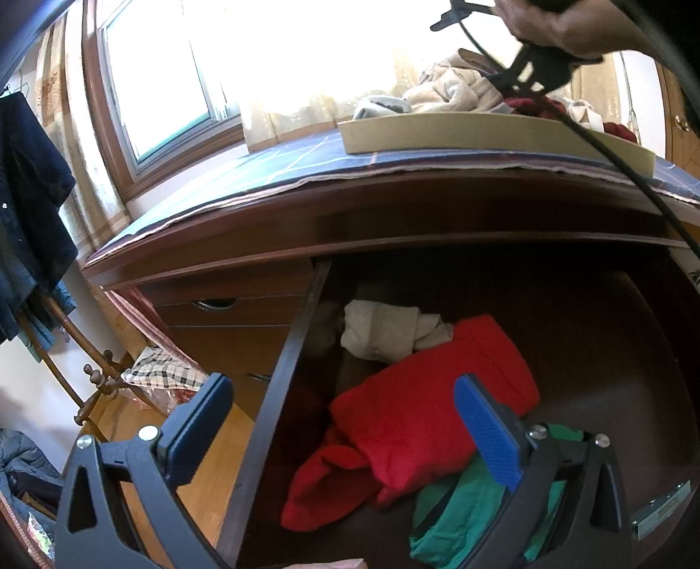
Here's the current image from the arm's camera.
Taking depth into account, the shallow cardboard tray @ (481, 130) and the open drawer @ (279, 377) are 23 centimeters apart.
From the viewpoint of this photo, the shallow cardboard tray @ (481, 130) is 16 centimeters away.
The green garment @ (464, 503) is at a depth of 10 centimeters.
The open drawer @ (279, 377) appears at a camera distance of 14 centimeters.
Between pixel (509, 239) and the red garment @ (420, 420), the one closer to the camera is the red garment @ (420, 420).
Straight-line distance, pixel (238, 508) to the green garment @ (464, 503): 11 centimeters.
